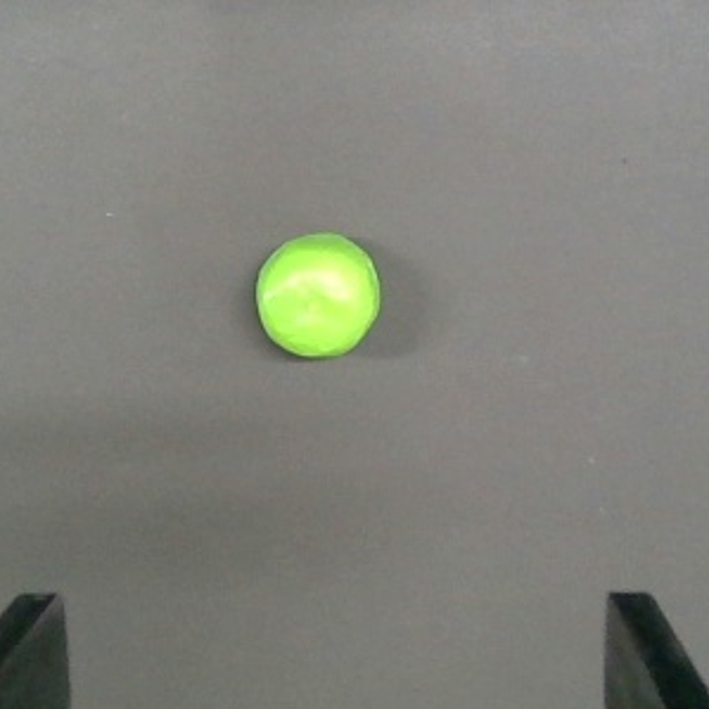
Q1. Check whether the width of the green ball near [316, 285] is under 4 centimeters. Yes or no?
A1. no

